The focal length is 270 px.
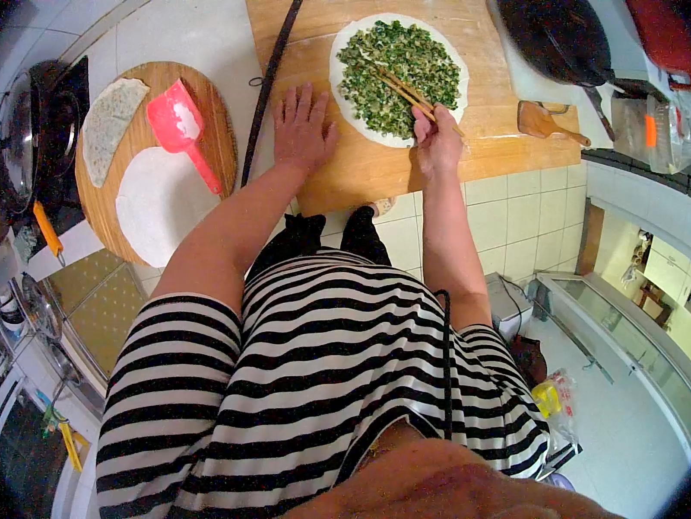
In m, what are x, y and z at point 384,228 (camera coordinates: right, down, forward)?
(0.153, -0.123, 1.045)

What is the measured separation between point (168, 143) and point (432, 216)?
18.96 inches

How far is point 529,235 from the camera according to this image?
4.634 ft

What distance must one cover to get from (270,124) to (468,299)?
0.425m

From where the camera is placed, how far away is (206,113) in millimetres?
373

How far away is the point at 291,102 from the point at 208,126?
156 mm

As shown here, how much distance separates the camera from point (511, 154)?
0.454 meters

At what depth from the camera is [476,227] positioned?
1350 mm

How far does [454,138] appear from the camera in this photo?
0.367 m

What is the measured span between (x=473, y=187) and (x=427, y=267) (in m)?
1.058

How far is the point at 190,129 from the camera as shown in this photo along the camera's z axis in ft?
1.226

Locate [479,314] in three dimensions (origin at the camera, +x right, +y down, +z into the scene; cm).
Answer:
(20.2, 8.3, 36.0)

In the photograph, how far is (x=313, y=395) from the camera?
152 mm

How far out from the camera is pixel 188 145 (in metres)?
0.384

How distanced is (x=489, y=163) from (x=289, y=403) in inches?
21.26

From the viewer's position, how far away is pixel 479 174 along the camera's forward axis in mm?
476

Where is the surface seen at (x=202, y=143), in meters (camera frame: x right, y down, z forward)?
(-0.253, -0.203, 0.388)
